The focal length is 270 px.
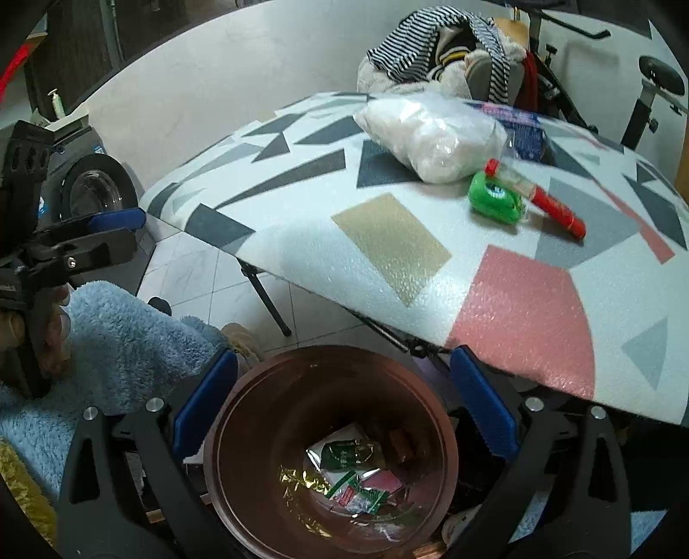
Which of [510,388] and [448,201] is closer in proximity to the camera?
[510,388]

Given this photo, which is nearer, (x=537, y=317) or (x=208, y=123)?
(x=537, y=317)

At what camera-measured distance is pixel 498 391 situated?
71 mm

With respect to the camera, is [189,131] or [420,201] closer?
[420,201]

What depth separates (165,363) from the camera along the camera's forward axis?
0.871 feet

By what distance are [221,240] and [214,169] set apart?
7.88 inches

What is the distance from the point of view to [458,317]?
118 millimetres

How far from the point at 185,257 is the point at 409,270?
122.6cm

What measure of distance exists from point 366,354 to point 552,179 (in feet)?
0.86

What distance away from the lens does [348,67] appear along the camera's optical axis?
0.92 metres

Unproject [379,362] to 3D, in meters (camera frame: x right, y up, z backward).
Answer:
(0.036, -0.091, -0.267)

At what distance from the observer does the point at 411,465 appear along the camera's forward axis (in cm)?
32.7

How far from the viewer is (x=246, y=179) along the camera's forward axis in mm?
269

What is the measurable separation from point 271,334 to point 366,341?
0.27 metres

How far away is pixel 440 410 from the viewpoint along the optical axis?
0.706 feet

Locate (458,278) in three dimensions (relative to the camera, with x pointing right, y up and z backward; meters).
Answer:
(0.059, -0.002, -0.129)

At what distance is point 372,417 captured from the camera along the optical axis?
398 mm
